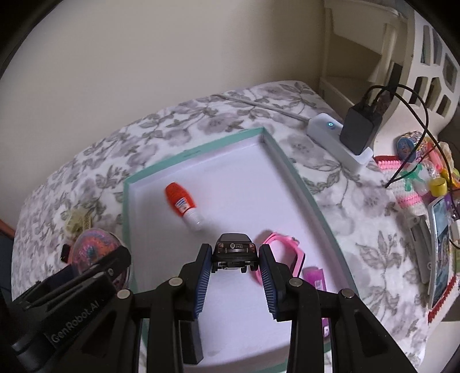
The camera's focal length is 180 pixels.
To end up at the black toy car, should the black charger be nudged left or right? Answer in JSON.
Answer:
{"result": "left"}
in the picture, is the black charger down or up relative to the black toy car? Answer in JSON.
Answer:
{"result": "up"}
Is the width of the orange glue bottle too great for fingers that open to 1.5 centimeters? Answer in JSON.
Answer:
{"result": true}
